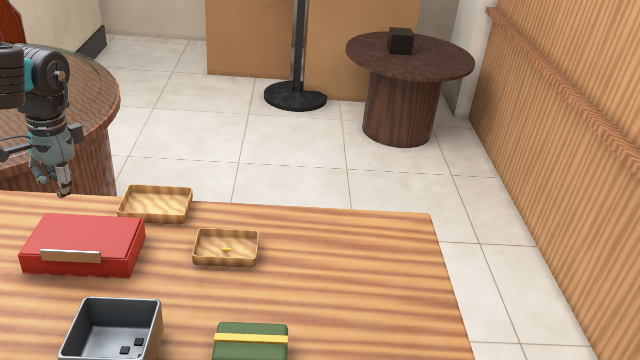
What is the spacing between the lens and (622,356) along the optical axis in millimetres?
1946

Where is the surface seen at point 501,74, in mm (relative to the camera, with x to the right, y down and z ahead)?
(1055, -613, 3217)

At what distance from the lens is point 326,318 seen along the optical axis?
1.12m

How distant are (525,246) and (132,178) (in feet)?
6.51

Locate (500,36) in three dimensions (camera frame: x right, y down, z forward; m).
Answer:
(1.066, -0.847, 3.266)

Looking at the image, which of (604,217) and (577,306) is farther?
(577,306)

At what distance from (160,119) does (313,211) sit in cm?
225.5

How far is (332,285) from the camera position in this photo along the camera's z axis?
3.930ft

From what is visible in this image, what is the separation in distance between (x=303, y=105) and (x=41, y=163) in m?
2.74

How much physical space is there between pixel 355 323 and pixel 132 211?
24.37 inches

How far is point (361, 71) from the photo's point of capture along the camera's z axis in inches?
146.97

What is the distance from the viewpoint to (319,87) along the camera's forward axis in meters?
3.79

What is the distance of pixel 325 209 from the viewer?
143.0cm

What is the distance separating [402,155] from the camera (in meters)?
3.27

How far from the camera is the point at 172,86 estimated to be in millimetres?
3820

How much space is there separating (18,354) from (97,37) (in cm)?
362.3

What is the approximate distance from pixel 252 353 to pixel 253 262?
0.28 metres

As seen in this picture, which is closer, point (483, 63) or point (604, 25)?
point (604, 25)

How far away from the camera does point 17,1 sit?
296.1 centimetres

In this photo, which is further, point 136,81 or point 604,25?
point 136,81

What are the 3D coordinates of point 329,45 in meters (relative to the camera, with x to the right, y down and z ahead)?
(0.062, -0.882, 3.629)

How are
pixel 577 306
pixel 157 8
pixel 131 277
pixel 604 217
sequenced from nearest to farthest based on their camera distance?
pixel 131 277 < pixel 604 217 < pixel 577 306 < pixel 157 8

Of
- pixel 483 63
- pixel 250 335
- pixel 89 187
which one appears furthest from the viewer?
pixel 483 63
